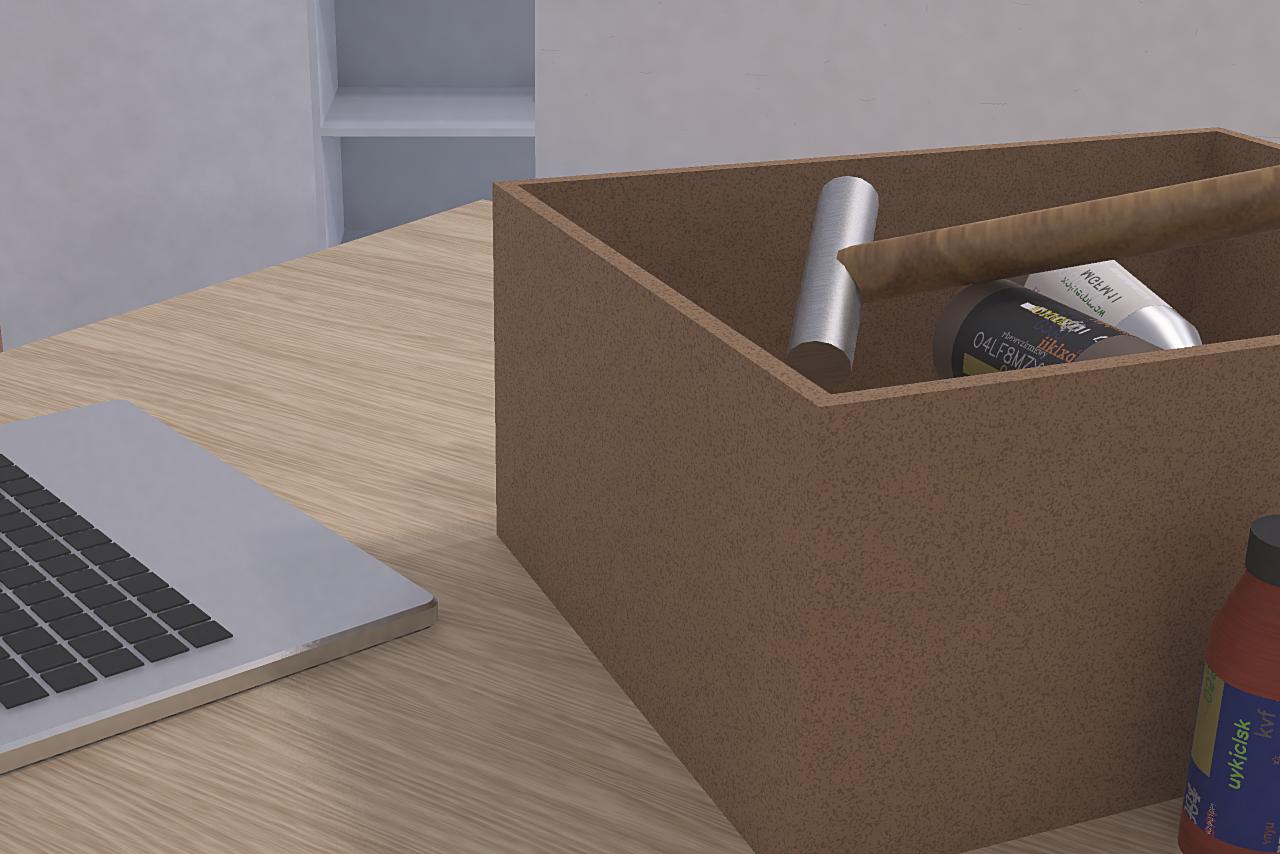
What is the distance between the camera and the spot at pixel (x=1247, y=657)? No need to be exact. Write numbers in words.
Fifty-five centimetres
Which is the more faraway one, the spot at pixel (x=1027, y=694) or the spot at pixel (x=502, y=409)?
The spot at pixel (x=502, y=409)
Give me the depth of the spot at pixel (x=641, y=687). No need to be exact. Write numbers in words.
Sixty-seven centimetres
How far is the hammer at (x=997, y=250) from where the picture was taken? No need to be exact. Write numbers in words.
Seventy centimetres
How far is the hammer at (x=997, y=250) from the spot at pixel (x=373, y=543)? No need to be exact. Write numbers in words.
Thirty-two centimetres
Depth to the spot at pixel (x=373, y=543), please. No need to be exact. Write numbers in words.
Eighty-one centimetres
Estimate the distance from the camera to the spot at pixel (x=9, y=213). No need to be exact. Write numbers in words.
Two hundred ninety-eight centimetres
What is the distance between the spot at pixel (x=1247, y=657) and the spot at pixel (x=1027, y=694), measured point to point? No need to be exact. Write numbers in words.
Seven centimetres
